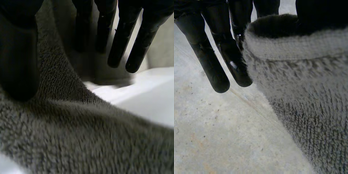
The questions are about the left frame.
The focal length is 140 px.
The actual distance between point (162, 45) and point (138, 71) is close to 7 inches.
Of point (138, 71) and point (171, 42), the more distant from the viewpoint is point (138, 71).
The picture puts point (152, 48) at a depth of 30 inches.
